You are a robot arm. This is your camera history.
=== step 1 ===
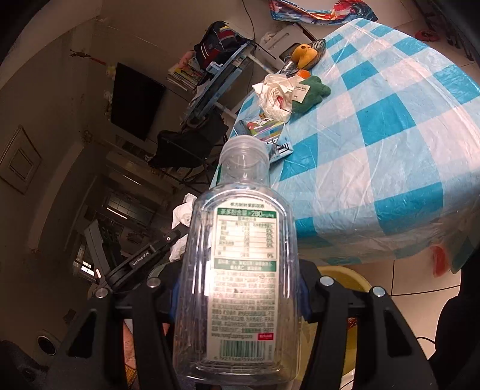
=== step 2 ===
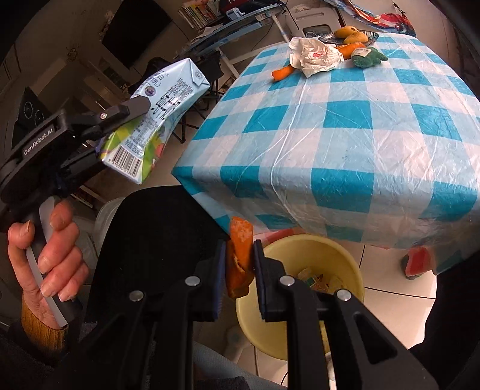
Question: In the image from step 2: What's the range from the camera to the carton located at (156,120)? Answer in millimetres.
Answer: ~149 mm

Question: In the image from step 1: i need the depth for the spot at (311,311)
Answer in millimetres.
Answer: ~62 mm

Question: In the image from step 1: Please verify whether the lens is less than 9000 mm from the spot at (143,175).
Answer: Yes

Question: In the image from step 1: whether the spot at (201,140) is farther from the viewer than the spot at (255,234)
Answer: Yes

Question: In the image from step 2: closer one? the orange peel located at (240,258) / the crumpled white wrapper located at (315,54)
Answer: The orange peel

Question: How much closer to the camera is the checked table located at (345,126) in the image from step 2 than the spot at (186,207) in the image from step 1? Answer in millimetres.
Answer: 94 mm

